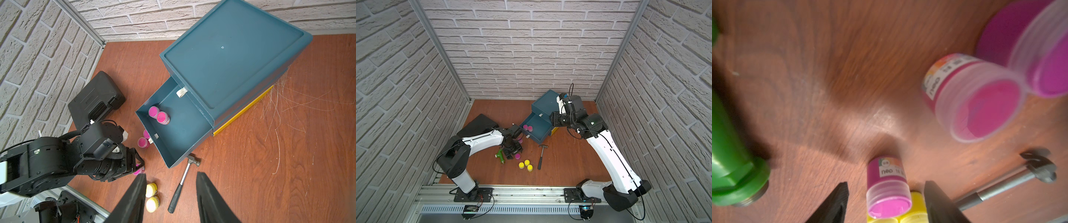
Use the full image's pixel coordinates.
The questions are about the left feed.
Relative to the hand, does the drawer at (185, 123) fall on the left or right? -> right
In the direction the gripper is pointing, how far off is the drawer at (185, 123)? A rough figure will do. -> 0.27 m
